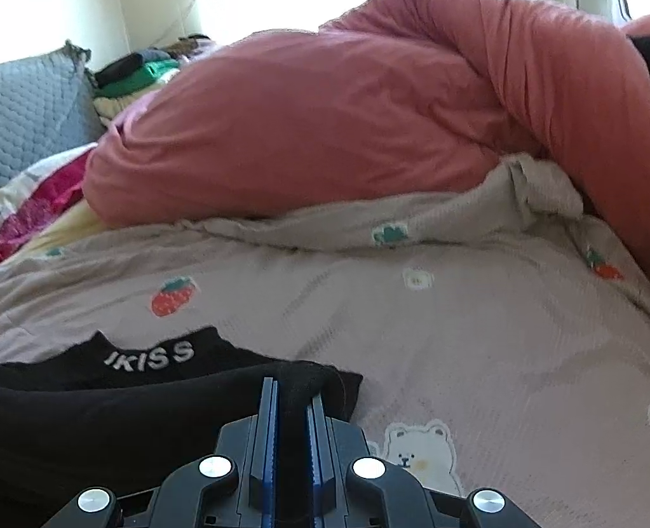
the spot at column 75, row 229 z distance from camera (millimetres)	700
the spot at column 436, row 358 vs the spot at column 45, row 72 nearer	spot at column 436, row 358
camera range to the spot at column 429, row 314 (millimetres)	348
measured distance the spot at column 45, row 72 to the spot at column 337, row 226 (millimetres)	1734
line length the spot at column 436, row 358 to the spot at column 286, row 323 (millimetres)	145
